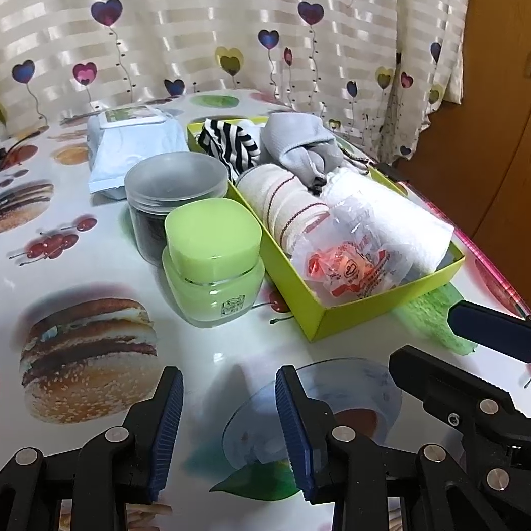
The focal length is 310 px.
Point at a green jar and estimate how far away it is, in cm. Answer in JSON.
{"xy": [212, 263], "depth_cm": 14.7}
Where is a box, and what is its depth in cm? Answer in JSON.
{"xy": [318, 322], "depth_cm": 16.8}
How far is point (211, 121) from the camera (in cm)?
22.0
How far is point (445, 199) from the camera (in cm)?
80.9
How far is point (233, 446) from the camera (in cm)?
14.5
